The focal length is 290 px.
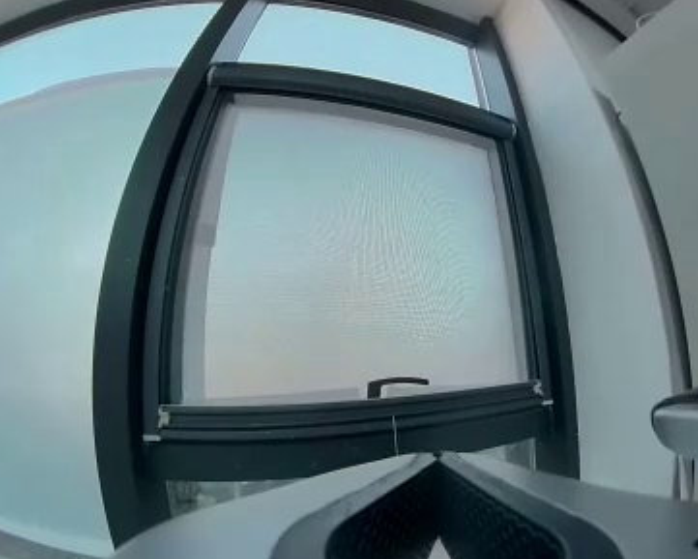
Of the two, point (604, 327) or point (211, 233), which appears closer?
point (604, 327)

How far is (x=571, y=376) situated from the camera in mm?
519

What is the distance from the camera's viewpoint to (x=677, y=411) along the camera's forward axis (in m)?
0.068

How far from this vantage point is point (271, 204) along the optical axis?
2.239 ft

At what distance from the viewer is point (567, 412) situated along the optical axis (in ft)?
1.619

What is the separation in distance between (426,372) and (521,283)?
0.331m

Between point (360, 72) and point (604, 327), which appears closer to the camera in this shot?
point (604, 327)

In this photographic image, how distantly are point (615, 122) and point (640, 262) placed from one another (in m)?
0.341

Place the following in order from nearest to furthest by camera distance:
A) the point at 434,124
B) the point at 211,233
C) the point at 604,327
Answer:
the point at 604,327 < the point at 211,233 < the point at 434,124

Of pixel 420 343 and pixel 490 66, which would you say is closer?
pixel 420 343

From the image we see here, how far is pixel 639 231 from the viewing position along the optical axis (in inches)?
15.04

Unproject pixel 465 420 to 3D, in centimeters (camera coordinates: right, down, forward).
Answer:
(22.7, 29.0, 51.6)

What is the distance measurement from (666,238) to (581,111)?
1.300ft

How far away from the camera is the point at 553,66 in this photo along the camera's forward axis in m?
0.628

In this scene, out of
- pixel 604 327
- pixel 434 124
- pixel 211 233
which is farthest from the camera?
pixel 434 124

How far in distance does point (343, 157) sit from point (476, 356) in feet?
1.974

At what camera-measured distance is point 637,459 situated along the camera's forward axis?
0.309m

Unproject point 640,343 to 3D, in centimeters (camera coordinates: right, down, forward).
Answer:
(53.3, 10.6, 35.7)

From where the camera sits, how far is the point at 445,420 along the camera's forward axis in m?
0.510

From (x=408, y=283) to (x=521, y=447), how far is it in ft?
1.686

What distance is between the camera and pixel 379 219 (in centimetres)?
70.5

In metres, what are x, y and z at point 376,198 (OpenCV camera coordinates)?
(0.062, -0.201, 0.721)

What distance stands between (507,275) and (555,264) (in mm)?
133
